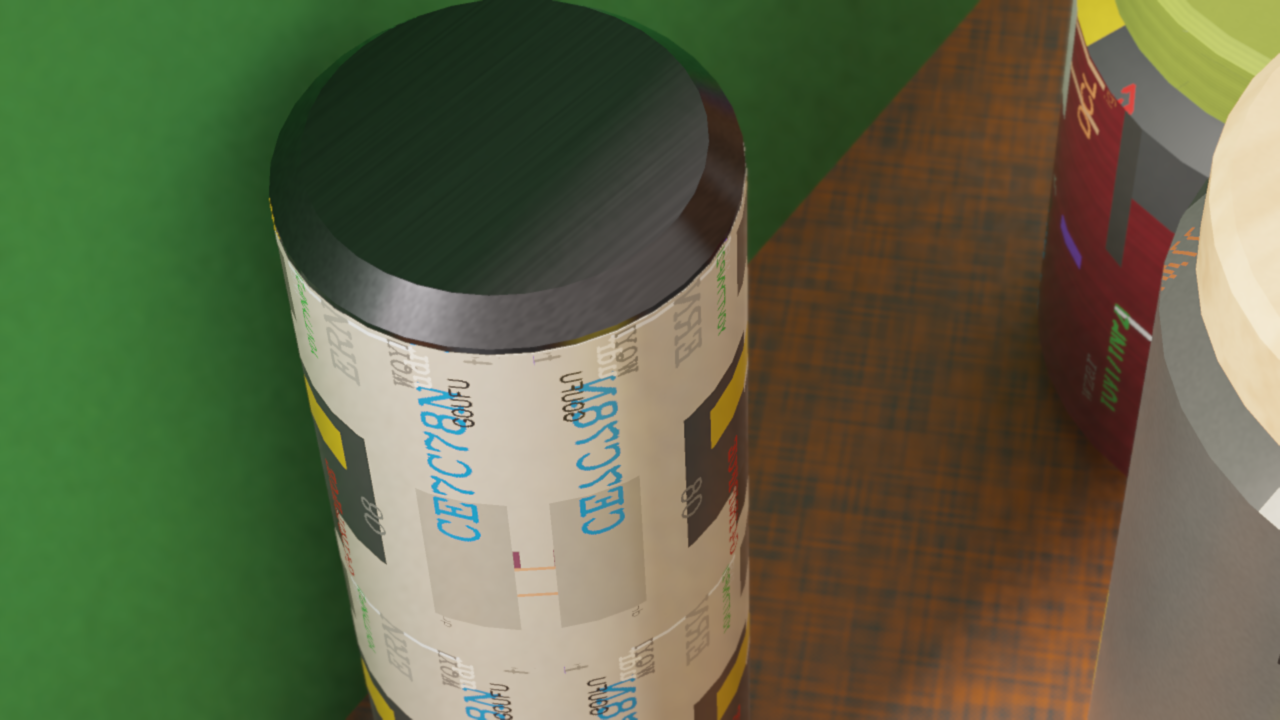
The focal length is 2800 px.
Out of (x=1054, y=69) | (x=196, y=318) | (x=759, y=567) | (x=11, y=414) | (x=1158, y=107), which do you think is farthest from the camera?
(x=1054, y=69)

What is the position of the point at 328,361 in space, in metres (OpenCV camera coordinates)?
(-0.035, 0.000, 0.310)

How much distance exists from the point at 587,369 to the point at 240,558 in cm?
8.8

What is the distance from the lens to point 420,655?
0.347 metres

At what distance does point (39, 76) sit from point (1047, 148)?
23.9 centimetres

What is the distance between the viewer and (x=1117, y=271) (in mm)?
406

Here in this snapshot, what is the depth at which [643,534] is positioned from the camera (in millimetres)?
326

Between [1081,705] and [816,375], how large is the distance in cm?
7.4

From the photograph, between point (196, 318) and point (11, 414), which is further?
point (196, 318)

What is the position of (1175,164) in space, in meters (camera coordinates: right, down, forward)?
(0.073, -0.027, 0.380)

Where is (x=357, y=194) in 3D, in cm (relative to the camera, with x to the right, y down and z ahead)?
(-3.1, -1.8, 30.3)

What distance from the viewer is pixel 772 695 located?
41.8 centimetres

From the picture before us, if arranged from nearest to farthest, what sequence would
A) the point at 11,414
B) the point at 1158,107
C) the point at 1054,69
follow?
the point at 11,414 < the point at 1158,107 < the point at 1054,69

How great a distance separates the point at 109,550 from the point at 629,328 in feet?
0.267

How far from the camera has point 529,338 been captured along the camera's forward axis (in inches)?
11.57

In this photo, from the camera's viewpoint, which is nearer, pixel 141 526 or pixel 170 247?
pixel 170 247

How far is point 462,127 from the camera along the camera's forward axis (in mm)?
309

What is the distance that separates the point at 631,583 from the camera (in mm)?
332

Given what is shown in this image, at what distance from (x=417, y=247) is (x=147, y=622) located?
0.273 ft

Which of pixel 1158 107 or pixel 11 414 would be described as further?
pixel 1158 107

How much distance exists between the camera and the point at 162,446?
1.116 feet

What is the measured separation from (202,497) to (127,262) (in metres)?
0.047

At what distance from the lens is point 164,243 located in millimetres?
321
